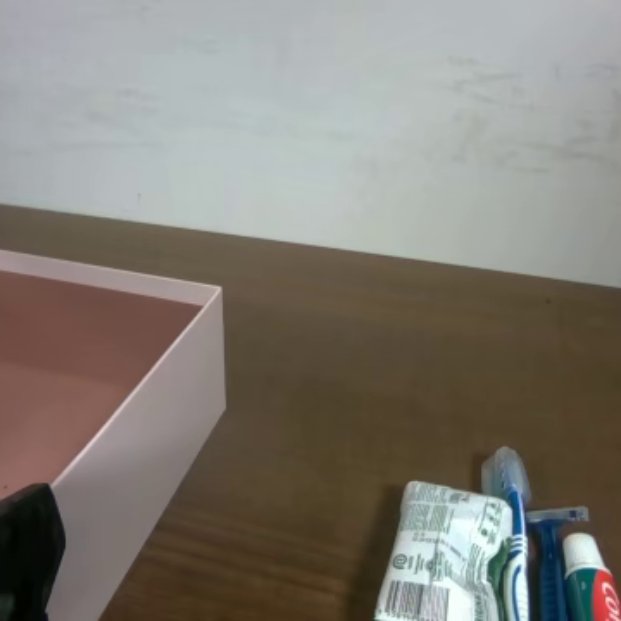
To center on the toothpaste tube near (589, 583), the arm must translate right.
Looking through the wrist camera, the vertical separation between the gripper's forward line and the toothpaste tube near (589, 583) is 5.9 inches down.
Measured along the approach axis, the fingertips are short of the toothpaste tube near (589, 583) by 4.3 inches.
